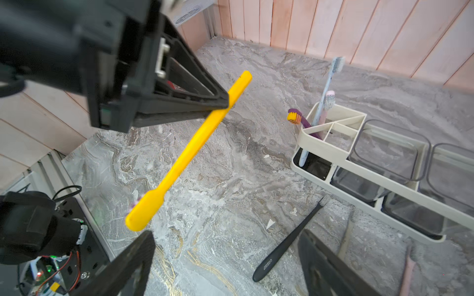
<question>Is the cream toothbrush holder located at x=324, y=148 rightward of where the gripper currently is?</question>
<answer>Yes</answer>
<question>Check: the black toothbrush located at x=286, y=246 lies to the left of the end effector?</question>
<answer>No</answer>
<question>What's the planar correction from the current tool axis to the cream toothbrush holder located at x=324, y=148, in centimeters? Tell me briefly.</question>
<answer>It's 14.8 centimeters to the right and 3.0 centimeters down.</answer>
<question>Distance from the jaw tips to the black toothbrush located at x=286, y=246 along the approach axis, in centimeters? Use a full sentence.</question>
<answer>For the fingertips to be even with the black toothbrush located at x=286, y=246, the arm must advance 11.6 centimeters.</answer>
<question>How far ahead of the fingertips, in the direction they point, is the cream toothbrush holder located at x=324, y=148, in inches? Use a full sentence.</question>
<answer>In the pointing direction, the distance still to close between the jaws and the cream toothbrush holder located at x=324, y=148 is 6.5 inches.</answer>
